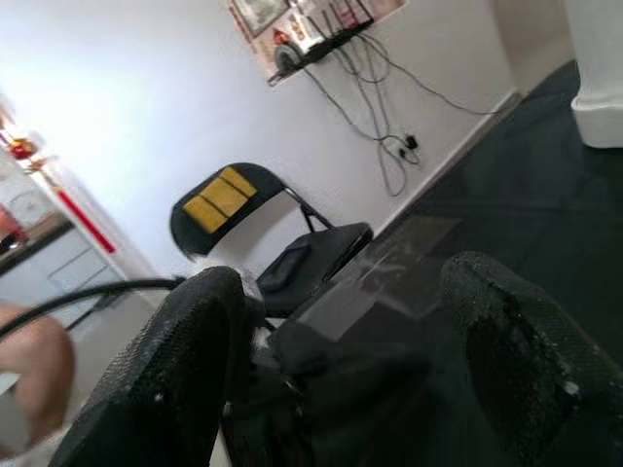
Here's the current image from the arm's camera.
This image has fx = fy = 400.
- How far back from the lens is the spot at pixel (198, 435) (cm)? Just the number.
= 6.9
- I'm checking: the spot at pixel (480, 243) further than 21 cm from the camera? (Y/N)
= Y
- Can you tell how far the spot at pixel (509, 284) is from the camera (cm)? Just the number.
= 7.7
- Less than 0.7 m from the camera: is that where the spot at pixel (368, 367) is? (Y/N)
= Y
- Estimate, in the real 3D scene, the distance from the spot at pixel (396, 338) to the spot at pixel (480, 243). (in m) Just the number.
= 0.130
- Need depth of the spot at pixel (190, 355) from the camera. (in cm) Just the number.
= 6.8
